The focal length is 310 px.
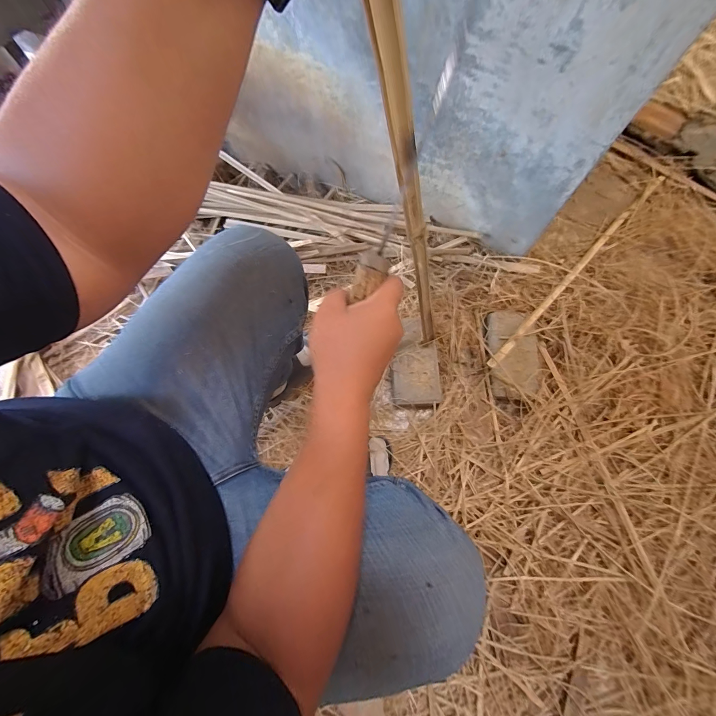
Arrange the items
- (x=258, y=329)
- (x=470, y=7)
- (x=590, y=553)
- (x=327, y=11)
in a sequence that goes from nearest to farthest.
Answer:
1. (x=258, y=329)
2. (x=470, y=7)
3. (x=327, y=11)
4. (x=590, y=553)

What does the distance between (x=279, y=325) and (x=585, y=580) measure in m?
0.72

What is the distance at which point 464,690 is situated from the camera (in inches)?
22.30

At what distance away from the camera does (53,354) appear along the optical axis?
78.6cm

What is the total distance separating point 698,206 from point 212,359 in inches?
48.73

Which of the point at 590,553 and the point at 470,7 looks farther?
the point at 590,553

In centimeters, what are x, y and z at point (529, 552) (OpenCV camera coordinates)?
(32.9, 37.3, 59.5)

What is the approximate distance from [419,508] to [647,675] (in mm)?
624

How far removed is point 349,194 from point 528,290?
0.54 meters

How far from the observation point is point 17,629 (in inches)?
6.46

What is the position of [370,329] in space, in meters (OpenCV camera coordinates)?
(0.011, -0.025, 0.270)

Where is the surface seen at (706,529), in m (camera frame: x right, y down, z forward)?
(0.639, 0.315, 0.569)

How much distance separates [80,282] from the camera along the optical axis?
0.710 ft

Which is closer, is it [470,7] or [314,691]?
[314,691]

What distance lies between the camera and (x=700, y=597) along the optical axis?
1.854ft

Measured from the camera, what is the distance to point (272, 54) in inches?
24.81

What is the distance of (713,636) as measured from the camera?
56.3 cm

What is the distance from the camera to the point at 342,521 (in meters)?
0.25

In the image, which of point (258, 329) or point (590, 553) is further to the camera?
point (590, 553)

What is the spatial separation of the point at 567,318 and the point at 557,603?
1.897ft

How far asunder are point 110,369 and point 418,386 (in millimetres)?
545

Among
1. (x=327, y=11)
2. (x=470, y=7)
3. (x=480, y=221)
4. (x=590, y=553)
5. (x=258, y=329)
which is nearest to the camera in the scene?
(x=258, y=329)

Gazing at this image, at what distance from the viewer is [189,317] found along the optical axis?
35.8 centimetres
